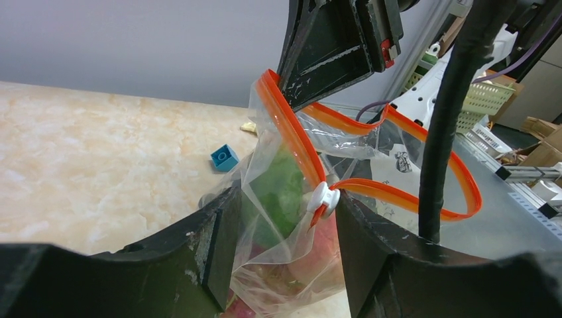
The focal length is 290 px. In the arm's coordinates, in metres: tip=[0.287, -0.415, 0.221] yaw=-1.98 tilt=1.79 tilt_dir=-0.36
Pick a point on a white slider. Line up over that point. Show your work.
White slider: at (325, 195)
Going straight down, the gripper lands at: (280, 211)
Gap right in the picture ≈ 0.016 m
Gap up in the picture ≈ -0.011 m, ignoring height (the point only appears above the landing spot because of the viewpoint)
Picture right, in the arm's axes = (cos(yaw), sin(yaw)) = (cos(-1.98), sin(-1.98)) = (-0.398, -0.917)
Picture up, in the arm's axes = (-sin(yaw), cos(yaw)) = (0.917, -0.398)
Move = gap right × picture right + gap up × picture up = 0.016 × (-0.398, -0.917) + (-0.011) × (0.917, -0.398) = (-0.016, -0.010) m
New position = tip + move = (0.287, -0.415) + (-0.016, -0.010) = (0.271, -0.425) m
Length of the move = √((-0.016)² + (-0.010)²) = 0.019 m
Lined up to begin with (within 0.02 m)? 0.019 < 0.02, so yes
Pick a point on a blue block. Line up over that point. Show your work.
Blue block: at (225, 158)
Going straight down, the gripper lands at: (280, 211)
Gap right in the picture ≈ -0.050 m
Gap up in the picture ≈ 0.250 m
Picture right, in the arm's axes = (cos(yaw), sin(yaw)) = (cos(-1.98), sin(-1.98)) = (-0.398, -0.917)
Picture up, in the arm's axes = (-sin(yaw), cos(yaw)) = (0.917, -0.398)
Move = gap right × picture right + gap up × picture up = -0.050 × (-0.398, -0.917) + 0.250 × (0.917, -0.398) = (0.249, -0.054) m
New position = tip + move = (0.287, -0.415) + (0.249, -0.054) = (0.536, -0.469) m
Length of the move = √(0.249² + (-0.054)²) = 0.255 m
Lined up to begin with (within 0.02 m)? 0.255 ≥ 0.02, so no
